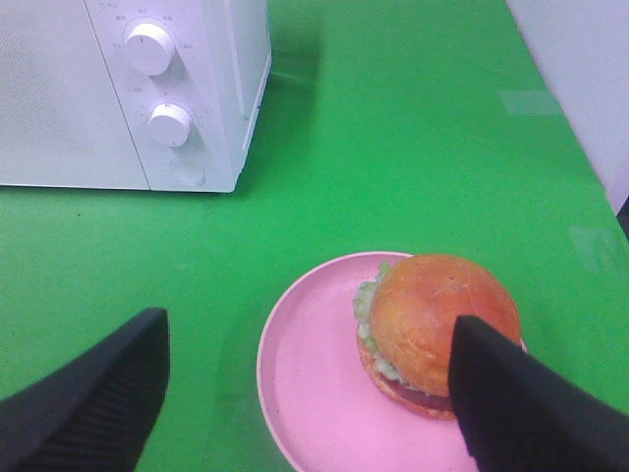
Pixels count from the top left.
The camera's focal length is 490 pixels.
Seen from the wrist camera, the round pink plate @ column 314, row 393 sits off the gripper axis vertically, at 7.4 inches down.
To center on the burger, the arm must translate right.
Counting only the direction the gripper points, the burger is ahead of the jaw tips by 6.4 inches.
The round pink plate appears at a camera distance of 14.9 inches.
